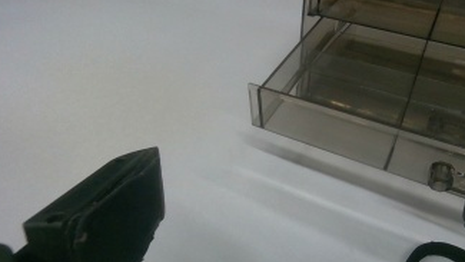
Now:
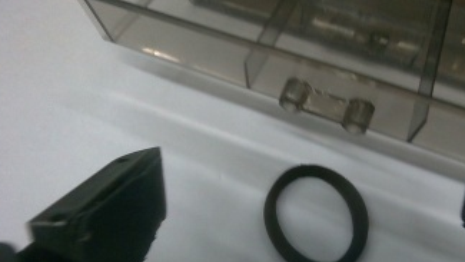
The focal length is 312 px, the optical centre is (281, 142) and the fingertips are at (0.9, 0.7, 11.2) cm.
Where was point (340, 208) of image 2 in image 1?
out of view
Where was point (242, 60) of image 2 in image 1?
[391, 145]
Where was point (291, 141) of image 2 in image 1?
[410, 220]
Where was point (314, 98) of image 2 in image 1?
[458, 179]
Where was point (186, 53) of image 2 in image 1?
[320, 137]
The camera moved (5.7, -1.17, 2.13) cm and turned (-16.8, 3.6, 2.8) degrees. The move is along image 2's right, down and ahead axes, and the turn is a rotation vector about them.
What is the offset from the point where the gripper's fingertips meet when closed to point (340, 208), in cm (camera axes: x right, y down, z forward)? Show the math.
In image 1: out of view, so can't triangulate
Depth: about 14.5 cm
Right of the camera = (x - centre x) * depth / focal length = (340 - 281) * 14.5 / 312 = 2.7 cm
Down from the camera = (y - centre y) * depth / focal length = (208 - 142) * 14.5 / 312 = 3.1 cm
From the fingertips = (right, down, depth) - fingertips = (2.7, 3.1, 14.5) - (0.9, 0.7, 11.2) = (1.8, 2.4, 3.3) cm
Between the fingers? no
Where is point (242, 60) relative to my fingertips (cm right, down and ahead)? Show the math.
In image 1: (391, 145)
Lens distortion: small
Corrected for the turn = (391, 145) rotated by (16.8, -3.6, -2.8) degrees = (371, 47)
Disparity in x = 371 - 242 = 129 px
Pixels from centre = 371 - 281 = 90 px
Depth = (focal length * move right - pixels from centre * move ahead) / disparity = (312 * 5.7 - 90 * 2.13) / 129 = (1778.4 - 191.7) / 129 = 1586.7 / 129 = 12.3 cm
Right of the camera = (x - centre x) * depth / focal length = (242 - 281) * 12.3 / 312 = -1.5 cm
Down from the camera = (y - centre y) * depth / focal length = (60 - 142) * 12.3 / 312 = -3.2 cm
From the fingertips = (right, down, depth) - fingertips = (-1.5, -3.2, 12.3) - (0.9, 0.7, 11.2) = (-2.4, -3.9, 1.1) cm
Between the fingers? no
